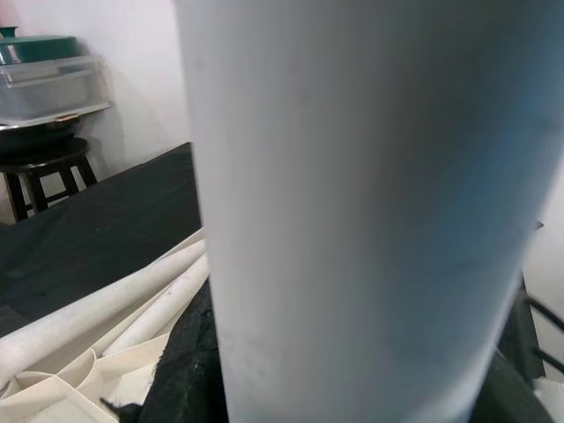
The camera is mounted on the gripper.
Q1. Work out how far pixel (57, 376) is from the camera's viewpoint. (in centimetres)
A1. Estimated at 33.5 centimetres.

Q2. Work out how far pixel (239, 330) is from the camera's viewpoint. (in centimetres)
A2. Estimated at 6.2 centimetres.

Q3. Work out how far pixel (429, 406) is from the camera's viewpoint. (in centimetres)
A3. Estimated at 6.5 centimetres.

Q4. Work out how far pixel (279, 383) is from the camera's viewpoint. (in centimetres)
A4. Estimated at 6.2 centimetres.

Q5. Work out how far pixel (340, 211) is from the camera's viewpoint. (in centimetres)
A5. Estimated at 4.7 centimetres.

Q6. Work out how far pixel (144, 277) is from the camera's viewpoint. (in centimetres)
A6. Estimated at 43.2 centimetres.

